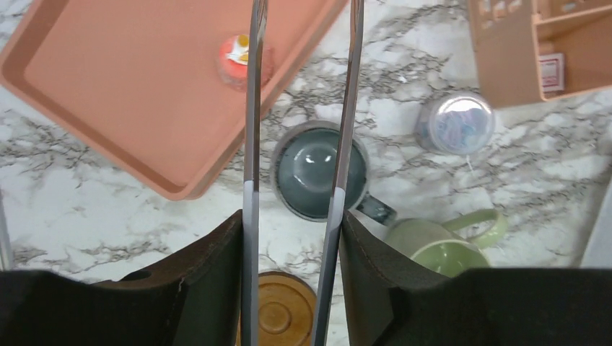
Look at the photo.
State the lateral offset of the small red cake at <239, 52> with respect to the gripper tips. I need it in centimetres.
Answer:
Left 6 centimetres.
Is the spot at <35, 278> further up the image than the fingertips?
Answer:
No.
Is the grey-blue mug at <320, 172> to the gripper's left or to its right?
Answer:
Right.
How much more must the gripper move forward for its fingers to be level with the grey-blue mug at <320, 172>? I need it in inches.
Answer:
6 inches.
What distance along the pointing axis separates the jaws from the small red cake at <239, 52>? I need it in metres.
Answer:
0.19 metres.
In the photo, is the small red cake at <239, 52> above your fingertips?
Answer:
Yes.
